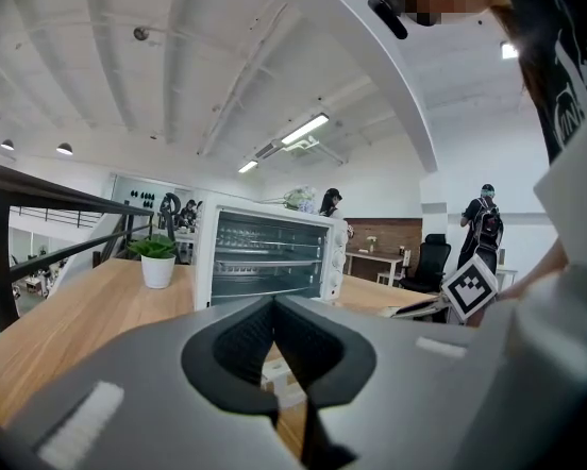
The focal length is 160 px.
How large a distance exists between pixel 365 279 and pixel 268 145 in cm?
368.3

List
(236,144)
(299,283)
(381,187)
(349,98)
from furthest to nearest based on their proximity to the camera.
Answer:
(236,144)
(381,187)
(349,98)
(299,283)

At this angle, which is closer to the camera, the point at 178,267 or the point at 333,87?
the point at 178,267

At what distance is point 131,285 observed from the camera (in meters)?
0.34

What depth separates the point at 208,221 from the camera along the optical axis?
273 mm

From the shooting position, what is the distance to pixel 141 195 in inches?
158.74

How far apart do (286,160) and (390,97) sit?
407.4cm

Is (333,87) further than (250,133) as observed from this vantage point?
No

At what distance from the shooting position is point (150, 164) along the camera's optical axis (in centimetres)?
374.8

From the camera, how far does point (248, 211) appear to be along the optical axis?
0.32 meters

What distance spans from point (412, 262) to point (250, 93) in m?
4.36

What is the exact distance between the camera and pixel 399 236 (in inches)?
111.31

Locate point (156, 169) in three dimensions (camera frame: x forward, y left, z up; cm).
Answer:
(390.8, 448.9, 210.2)

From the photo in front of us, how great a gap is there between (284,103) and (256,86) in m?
0.65

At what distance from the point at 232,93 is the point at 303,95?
4.391 feet

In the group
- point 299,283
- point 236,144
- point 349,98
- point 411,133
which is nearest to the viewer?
point 299,283

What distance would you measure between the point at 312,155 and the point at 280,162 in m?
1.17

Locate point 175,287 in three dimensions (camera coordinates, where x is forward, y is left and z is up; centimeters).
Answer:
(42.8, 37.0, -17.9)

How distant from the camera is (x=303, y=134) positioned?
2900 millimetres

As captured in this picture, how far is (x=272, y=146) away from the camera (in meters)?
3.26

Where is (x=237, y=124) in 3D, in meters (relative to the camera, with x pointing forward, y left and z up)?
(3.344, 1.368, 2.790)

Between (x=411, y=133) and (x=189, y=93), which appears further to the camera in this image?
(x=189, y=93)

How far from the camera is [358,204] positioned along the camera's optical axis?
11.413 feet
